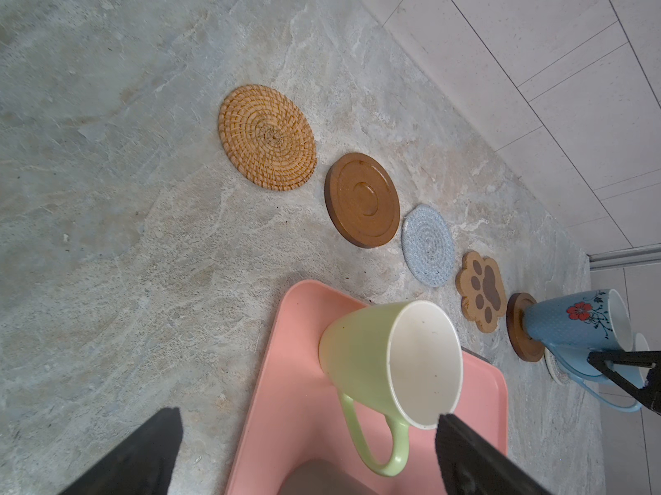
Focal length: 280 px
The z-distance from the camera to the point at <108, 383> is 6.8 inches.
Between the point at <255, 411> and the point at <545, 20>, the more distant from the lens is the point at <545, 20>.
Depth comparison of the point at <224, 401> and the point at <329, 355>: the farther is the point at <329, 355>.
The distance from the camera to the point at <148, 312> is 7.7 inches.
The z-distance from the camera to the point at <532, 284> is 22.4 inches.
From the point at <148, 312> to the point at <224, 401> it is 3.5 inches.
